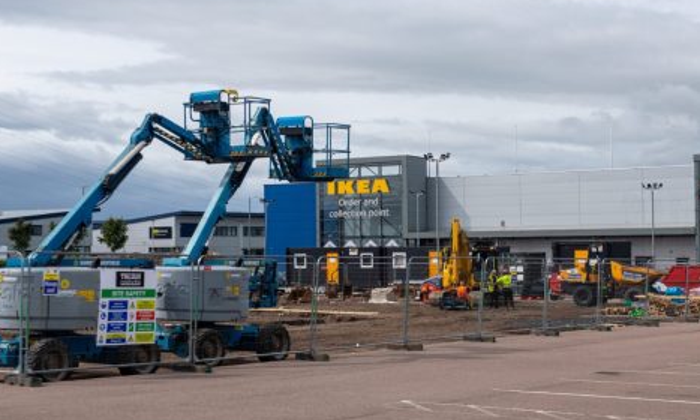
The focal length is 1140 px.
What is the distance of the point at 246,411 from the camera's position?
15.4 m

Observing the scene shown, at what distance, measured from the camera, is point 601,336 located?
32745 mm

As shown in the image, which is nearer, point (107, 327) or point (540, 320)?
point (107, 327)

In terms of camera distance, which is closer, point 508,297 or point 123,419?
point 123,419

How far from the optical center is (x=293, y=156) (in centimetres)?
2769

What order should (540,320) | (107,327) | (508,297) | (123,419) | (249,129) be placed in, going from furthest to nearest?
(508,297)
(540,320)
(249,129)
(107,327)
(123,419)

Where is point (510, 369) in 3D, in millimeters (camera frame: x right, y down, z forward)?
(3096, 3083, 22002)

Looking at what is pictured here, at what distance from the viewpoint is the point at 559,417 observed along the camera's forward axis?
15.0 metres

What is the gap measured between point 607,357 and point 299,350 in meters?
7.07

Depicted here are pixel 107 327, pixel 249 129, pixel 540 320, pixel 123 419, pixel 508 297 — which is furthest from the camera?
pixel 508 297

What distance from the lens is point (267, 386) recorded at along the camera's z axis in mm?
18815

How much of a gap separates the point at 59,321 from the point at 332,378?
4.88 metres

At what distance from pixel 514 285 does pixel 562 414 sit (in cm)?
3304

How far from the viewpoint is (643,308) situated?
138 feet

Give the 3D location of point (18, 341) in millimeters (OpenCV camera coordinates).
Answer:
(-5709, 2261, 19523)

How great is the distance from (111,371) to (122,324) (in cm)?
168

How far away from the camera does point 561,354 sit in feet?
85.1

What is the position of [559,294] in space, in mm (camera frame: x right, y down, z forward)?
(9779, 3948, 53157)

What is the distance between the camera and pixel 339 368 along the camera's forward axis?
22.2m

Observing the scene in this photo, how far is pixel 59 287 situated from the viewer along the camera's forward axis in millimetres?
19661

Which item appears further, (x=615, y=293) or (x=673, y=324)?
(x=615, y=293)

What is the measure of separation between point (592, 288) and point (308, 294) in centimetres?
1310

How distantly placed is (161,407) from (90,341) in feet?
16.3
